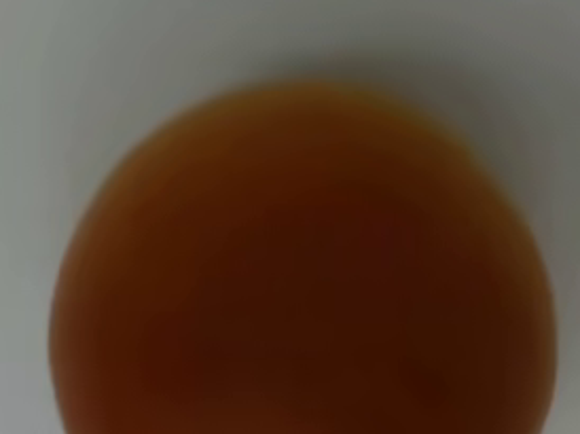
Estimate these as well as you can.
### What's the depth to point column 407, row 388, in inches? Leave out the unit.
6.4

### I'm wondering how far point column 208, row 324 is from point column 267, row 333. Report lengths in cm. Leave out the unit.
0.8

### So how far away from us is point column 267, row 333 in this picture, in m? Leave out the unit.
0.164

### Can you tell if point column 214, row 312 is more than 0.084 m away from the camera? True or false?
true

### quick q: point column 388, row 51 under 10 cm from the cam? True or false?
false

